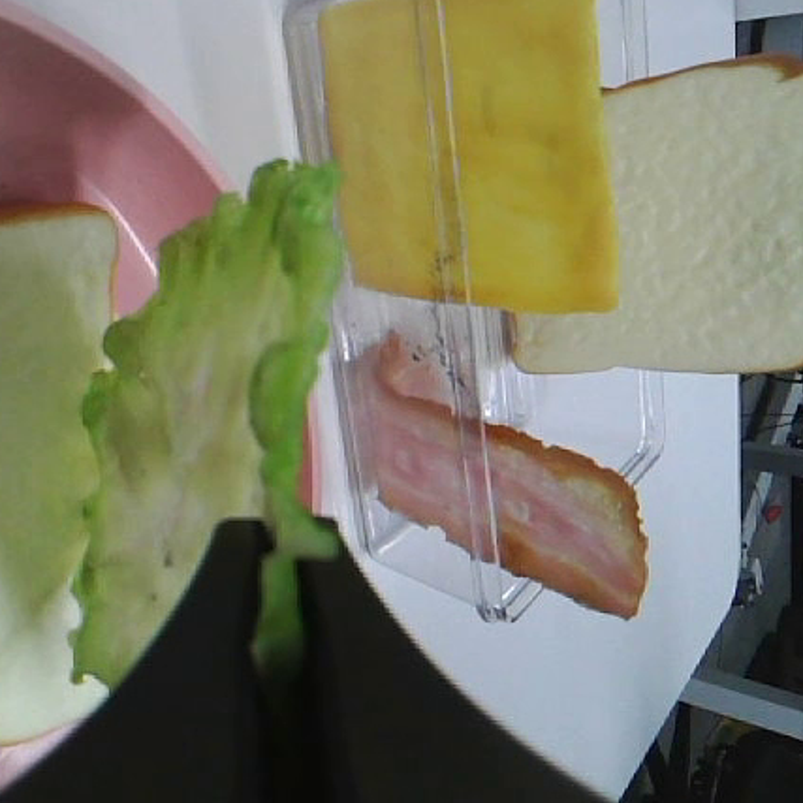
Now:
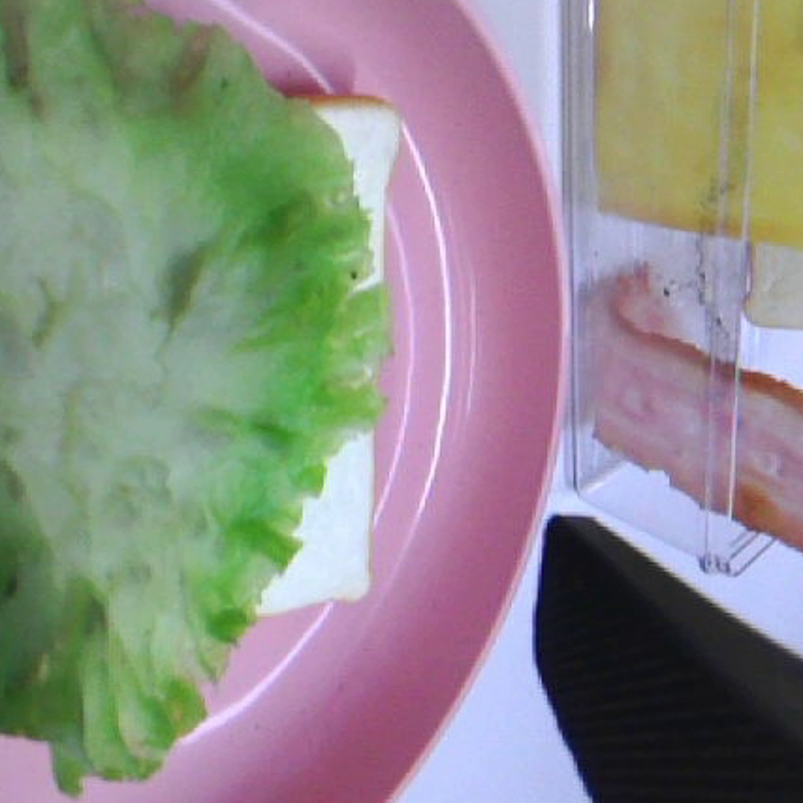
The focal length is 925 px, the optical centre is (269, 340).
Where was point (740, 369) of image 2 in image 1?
[484, 424]
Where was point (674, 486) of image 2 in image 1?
[449, 540]
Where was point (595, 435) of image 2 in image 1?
[379, 497]
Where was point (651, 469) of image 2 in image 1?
[429, 525]
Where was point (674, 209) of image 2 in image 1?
[410, 280]
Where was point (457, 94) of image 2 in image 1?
[168, 193]
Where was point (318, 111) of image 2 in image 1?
[16, 221]
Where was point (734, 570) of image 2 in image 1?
[511, 616]
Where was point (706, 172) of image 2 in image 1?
[430, 244]
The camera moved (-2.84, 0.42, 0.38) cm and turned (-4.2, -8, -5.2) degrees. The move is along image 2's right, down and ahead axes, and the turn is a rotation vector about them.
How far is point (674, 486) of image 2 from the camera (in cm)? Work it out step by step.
Same point in image 1: (449, 540)
Lens distortion: small
Corrected for the turn = (449, 540) rotated by (4.2, 8, 5.2) degrees = (567, 498)
Parallax in x = 567 - 674 = -107 px
Pixels from centre = 567 - 269 = 298 px
Depth = (focal length · move right - pixels from centre · move ahead) / parallax = (925 · (-2.84) - 298 · 0.38) / (-107) = (-2627 - 113.24) / (-107) = -2740.24 / (-107) = 25.6 cm
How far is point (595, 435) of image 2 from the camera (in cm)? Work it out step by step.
Same point in image 1: (379, 497)
Lens distortion: small
Corrected for the turn = (379, 497) rotated by (4.2, 8, 5.2) degrees = (499, 446)
Parallax in x = 499 - 595 = -96 px
Pixels from centre = 499 - 269 = 230 px
Depth = (focal length · move right - pixels from centre · move ahead) / parallax = (925 · (-2.84) - 230 · 0.38) / (-96) = (-2627 - 87.4) / (-96) = -2714.4 / (-96) = 28.3 cm
